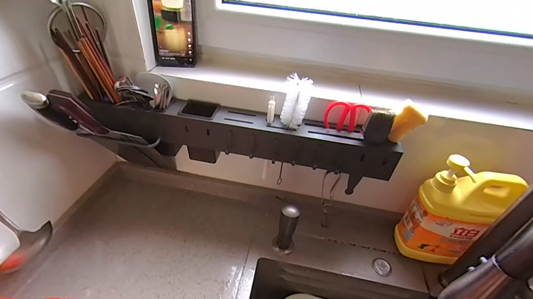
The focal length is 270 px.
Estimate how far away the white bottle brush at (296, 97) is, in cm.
46.4
